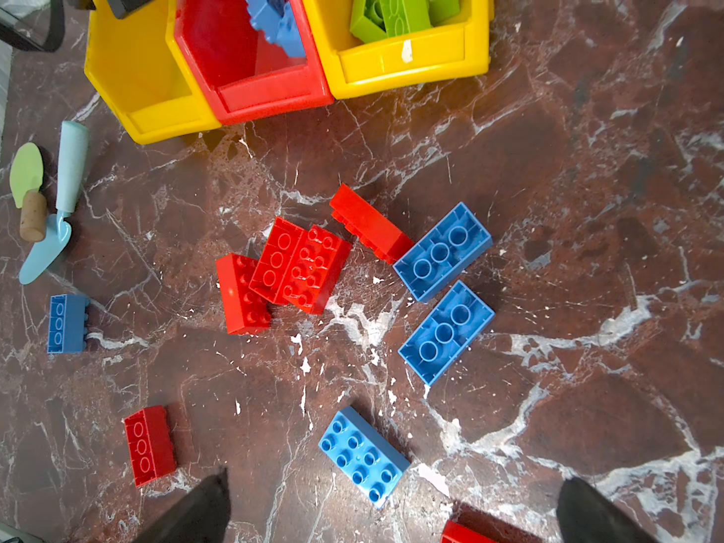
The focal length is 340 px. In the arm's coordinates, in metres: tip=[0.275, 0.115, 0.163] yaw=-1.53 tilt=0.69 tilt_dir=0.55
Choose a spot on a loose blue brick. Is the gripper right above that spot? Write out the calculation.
Loose blue brick: pixel (362, 453)
Where the gripper would land: (472, 402)
Gap right in the picture ≈ -0.078 m
Gap up in the picture ≈ -0.036 m
Picture right, in the arm's axes = (cos(yaw), sin(yaw)) = (cos(-1.53), sin(-1.53)) = (0.041, -0.999)
Picture up, in the arm's axes = (-sin(yaw), cos(yaw)) = (0.999, 0.041)
Move = gap right × picture right + gap up × picture up = -0.078 × (0.041, -0.999) + (-0.036) × (0.999, 0.041) = (-0.039, 0.076) m
New position = tip + move = (0.275, 0.115) + (-0.039, 0.076) = (0.236, 0.191) m
Distance to move = √((-0.039)² + 0.076²) = 0.085 m
Lined up (within 0.02 m)? 0.085 ≥ 0.02, so no
